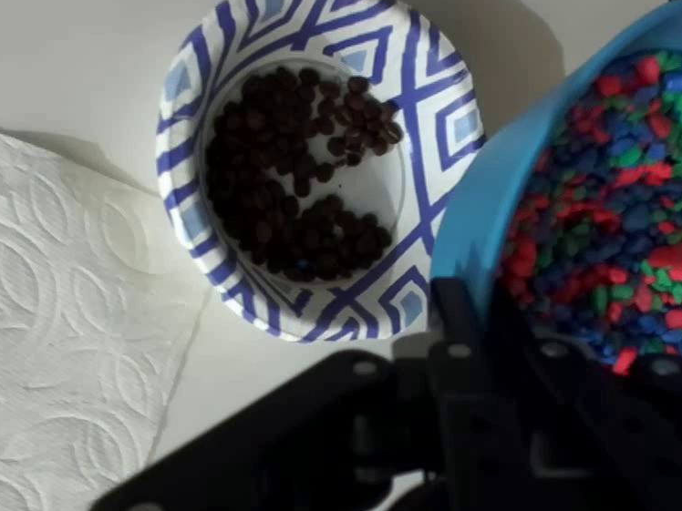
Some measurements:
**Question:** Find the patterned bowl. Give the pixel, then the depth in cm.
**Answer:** <449, 118>, 30.3 centimetres

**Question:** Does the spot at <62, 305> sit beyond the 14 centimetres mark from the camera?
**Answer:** yes

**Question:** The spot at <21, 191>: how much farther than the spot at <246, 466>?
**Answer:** 14.4 centimetres

